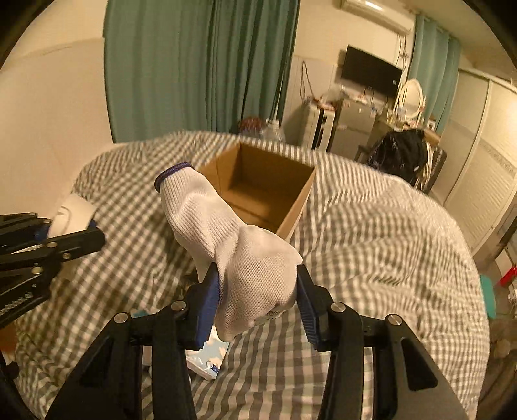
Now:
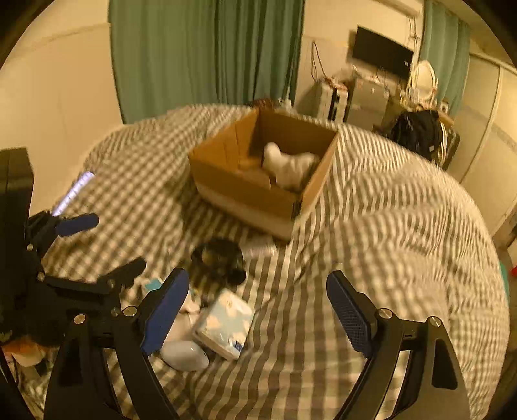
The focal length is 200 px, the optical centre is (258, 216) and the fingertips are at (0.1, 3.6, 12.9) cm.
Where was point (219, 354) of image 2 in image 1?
[199, 375]
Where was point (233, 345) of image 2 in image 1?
[211, 368]
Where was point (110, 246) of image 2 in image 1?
[101, 277]
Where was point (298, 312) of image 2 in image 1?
[266, 342]
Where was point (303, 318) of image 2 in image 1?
[269, 347]
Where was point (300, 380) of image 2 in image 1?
[261, 398]
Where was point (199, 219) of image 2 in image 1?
[182, 253]
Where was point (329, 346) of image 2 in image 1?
[287, 373]
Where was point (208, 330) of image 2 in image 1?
[189, 354]
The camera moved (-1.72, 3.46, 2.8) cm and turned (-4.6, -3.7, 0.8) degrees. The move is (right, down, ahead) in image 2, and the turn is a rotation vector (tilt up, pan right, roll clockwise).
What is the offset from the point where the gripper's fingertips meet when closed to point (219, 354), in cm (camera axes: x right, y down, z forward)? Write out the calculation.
Same point in image 1: (199, 375)
Lens distortion: too large to triangulate
Depth by eye ~ 18.5 cm
Right of the camera ~ -4.4 cm
Down from the camera ~ 15.7 cm
From the fingertips = (right, down, depth) - fingertips = (-4.4, 15.7, 18.5) - (0.1, 3.6, 12.9) = (-4.5, 12.1, 5.6) cm
Would the fingertips close on that exact spot? no
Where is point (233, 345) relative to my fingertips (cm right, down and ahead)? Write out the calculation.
Same point in image 1: (211, 368)
Lens distortion: too large to triangulate
Depth by eye ~ 17.3 cm
Right of the camera ~ -2.5 cm
Down from the camera ~ 13.2 cm
From the fingertips = (right, down, depth) - fingertips = (-2.5, 13.2, 17.3) - (0.1, 3.6, 12.9) = (-2.6, 9.6, 4.4) cm
Would the fingertips close on that exact spot? no
